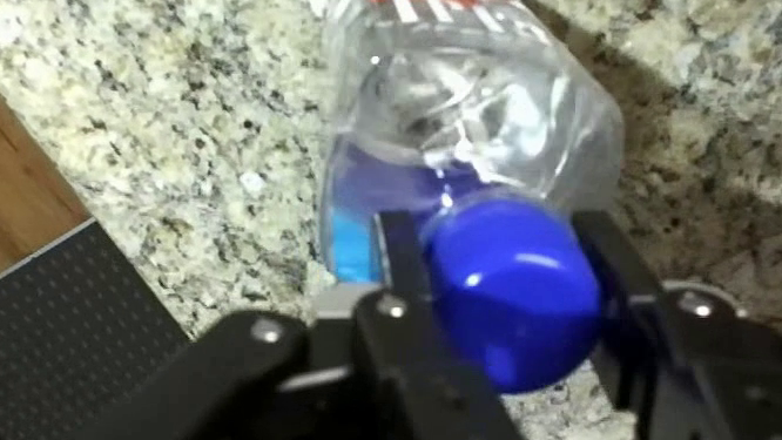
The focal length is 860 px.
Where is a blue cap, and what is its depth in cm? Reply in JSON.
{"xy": [518, 303], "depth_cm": 13.6}
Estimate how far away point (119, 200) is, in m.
0.336
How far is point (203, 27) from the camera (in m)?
0.309
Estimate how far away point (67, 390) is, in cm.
138.9
